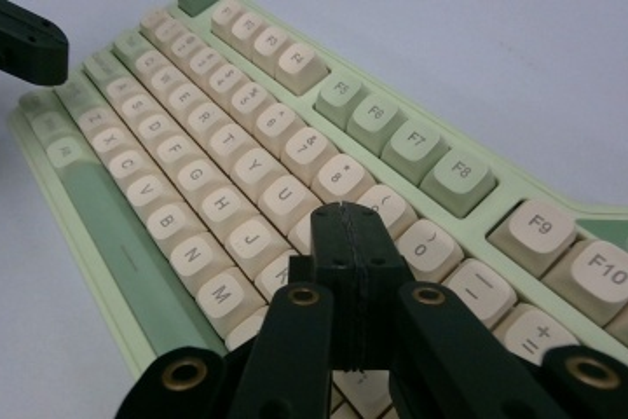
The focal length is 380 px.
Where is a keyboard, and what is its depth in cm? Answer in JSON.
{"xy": [211, 128], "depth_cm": 16.1}
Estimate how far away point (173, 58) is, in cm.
19.1
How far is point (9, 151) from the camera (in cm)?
21.9
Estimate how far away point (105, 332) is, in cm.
15.2
